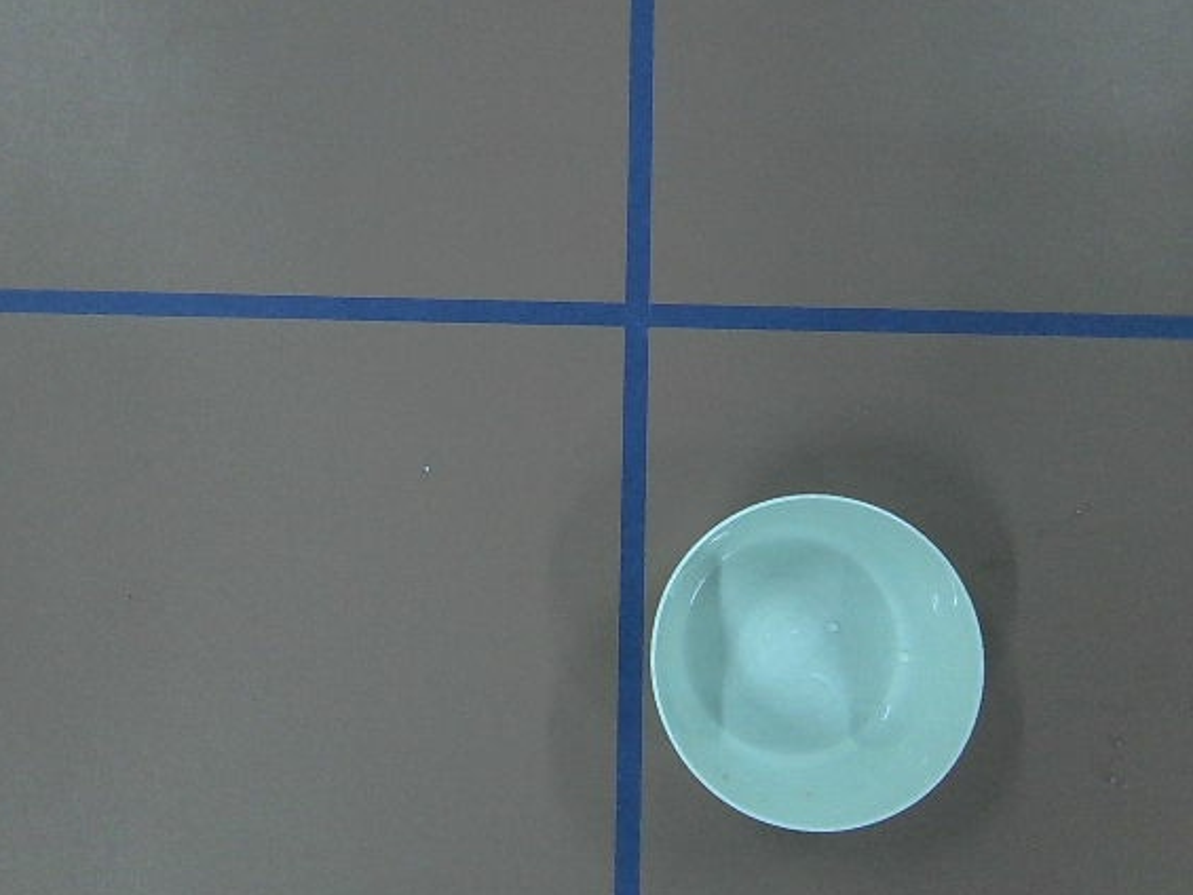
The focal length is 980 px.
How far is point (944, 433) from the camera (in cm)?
40.9
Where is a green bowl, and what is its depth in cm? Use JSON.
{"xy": [818, 653], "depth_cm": 39.8}
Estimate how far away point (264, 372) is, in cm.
41.5
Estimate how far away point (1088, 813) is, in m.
0.395
